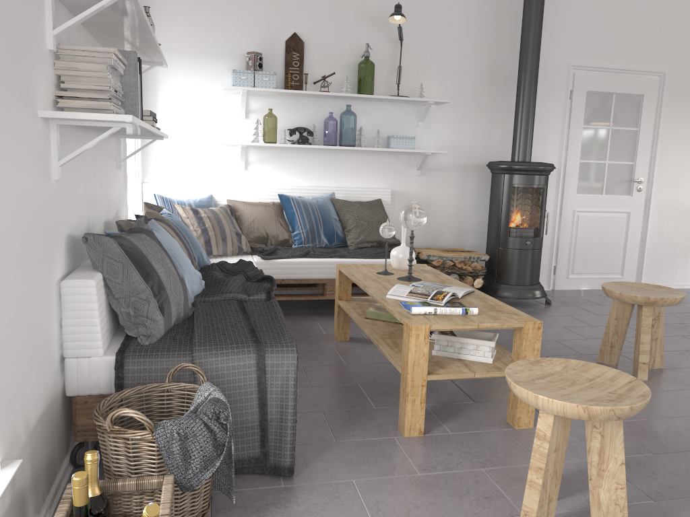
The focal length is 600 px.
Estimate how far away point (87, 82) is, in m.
2.144
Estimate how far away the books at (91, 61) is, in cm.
213.2
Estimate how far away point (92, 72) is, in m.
2.117
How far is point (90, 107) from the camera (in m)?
2.126
